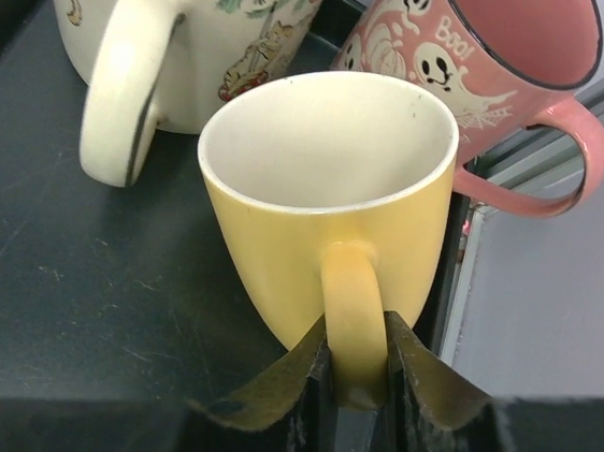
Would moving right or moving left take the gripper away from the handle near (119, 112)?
right
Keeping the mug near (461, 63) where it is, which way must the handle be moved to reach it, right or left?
right
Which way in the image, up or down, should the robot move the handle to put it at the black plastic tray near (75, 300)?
down
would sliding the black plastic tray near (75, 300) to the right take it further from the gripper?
nope
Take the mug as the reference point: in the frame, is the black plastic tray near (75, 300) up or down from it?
down
